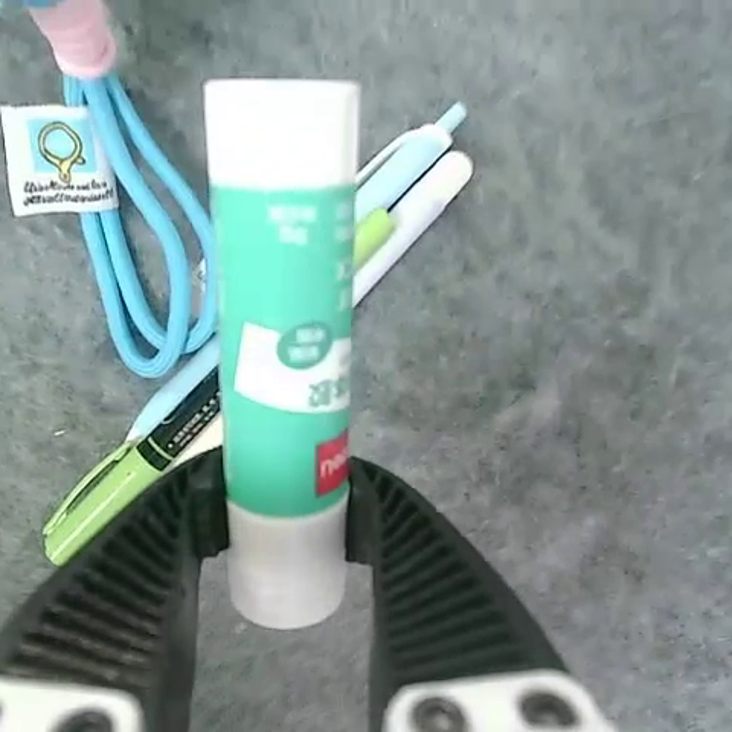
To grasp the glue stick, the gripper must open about 2 cm.
